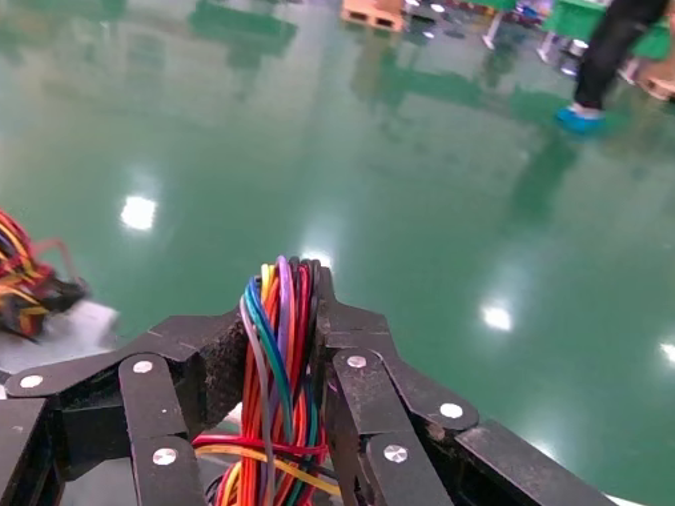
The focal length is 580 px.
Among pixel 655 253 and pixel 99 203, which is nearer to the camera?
pixel 99 203

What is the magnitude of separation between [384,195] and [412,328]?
2.767 ft

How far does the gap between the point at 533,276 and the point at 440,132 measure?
1.25 m

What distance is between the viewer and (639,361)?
83.78 inches

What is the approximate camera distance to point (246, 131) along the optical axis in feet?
9.29

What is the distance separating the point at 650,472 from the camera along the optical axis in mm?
1738

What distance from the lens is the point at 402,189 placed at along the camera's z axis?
2739 mm

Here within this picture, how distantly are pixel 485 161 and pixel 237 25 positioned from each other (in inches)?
81.86

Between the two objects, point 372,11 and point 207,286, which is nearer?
point 207,286

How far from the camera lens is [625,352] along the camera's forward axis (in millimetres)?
2155

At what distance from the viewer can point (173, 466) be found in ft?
0.27

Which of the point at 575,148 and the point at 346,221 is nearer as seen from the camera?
the point at 346,221

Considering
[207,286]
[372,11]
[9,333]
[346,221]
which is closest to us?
[9,333]

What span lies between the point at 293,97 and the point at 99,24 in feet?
4.52

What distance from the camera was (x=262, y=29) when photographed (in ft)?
13.69

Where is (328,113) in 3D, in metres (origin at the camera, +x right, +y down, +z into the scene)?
(-0.063, -0.761, 3.242)

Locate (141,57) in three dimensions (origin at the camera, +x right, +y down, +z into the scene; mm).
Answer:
(-1124, -1120, 3251)

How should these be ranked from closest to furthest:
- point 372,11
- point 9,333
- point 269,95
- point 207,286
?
1. point 9,333
2. point 207,286
3. point 269,95
4. point 372,11

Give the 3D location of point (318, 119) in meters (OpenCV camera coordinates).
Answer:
(-0.110, -0.712, 3.147)

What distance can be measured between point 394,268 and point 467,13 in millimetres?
4198

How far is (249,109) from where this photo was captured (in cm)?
304.7

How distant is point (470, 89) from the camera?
4.07m

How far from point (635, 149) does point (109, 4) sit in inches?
139.23
